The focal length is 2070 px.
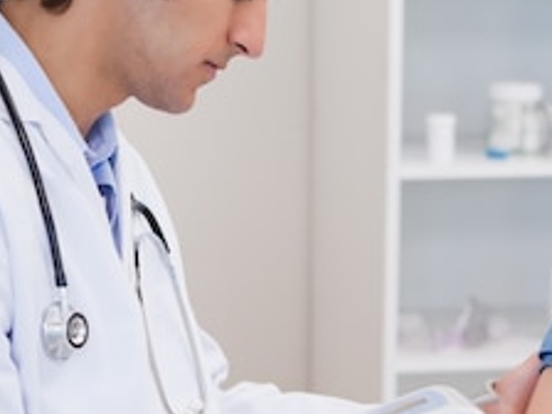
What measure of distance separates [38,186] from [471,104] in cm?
181

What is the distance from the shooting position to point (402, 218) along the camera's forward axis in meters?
3.45

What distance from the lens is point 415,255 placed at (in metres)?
3.45

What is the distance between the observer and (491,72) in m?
3.41

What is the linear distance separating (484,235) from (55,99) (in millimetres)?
1769

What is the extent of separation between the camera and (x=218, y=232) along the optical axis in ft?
11.2

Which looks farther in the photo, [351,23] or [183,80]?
[351,23]

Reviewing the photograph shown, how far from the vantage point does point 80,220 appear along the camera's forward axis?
1.72 m

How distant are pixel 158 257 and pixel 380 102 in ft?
3.62

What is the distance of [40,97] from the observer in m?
1.77

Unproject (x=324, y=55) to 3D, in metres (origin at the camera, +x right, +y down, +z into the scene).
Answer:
(0.08, -0.24, 3.32)

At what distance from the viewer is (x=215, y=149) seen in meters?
3.39

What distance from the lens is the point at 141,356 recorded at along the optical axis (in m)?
1.75

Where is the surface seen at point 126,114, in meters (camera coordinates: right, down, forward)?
(-0.24, -0.15, 3.34)

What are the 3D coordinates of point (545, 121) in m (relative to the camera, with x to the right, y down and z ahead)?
(0.42, -0.13, 3.21)

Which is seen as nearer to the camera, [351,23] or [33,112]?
[33,112]

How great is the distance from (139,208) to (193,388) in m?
0.18

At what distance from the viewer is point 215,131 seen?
11.1 feet

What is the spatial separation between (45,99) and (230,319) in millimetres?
1702

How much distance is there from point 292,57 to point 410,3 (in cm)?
21
